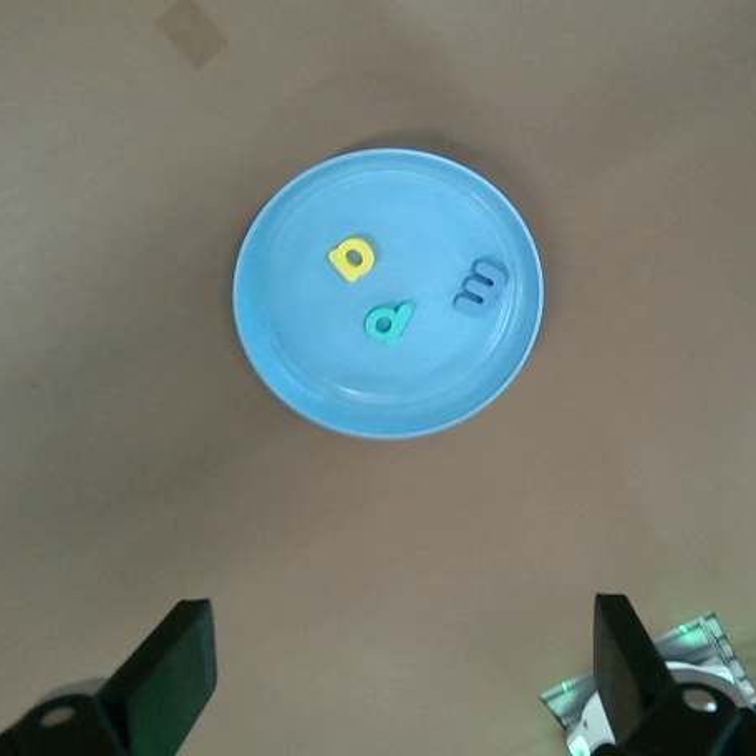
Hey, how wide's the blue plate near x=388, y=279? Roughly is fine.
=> 196 millimeters
